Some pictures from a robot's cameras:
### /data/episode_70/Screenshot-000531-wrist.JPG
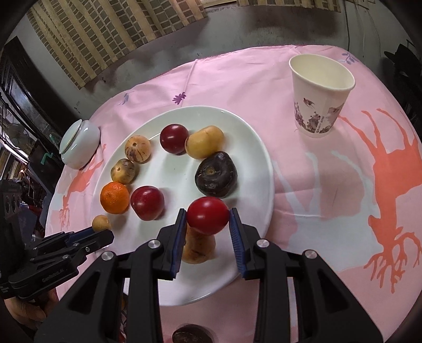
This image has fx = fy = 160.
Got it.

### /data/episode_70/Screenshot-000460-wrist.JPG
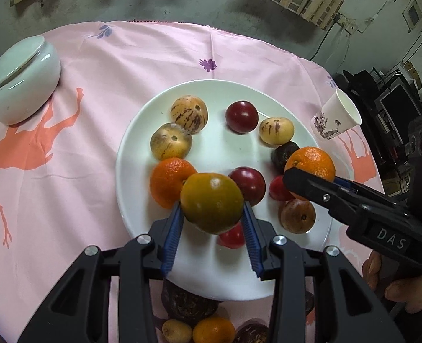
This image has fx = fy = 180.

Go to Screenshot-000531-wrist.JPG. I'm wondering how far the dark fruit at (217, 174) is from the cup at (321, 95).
roughly 12.9cm
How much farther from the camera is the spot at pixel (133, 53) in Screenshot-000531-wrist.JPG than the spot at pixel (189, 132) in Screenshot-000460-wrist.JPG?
47.6cm
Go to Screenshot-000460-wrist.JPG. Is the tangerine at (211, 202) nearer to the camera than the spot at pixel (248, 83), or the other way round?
the tangerine at (211, 202)
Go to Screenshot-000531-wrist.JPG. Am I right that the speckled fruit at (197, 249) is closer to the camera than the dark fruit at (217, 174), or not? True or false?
true
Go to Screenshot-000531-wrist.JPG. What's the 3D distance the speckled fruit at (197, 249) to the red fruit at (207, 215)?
roughly 3.4cm
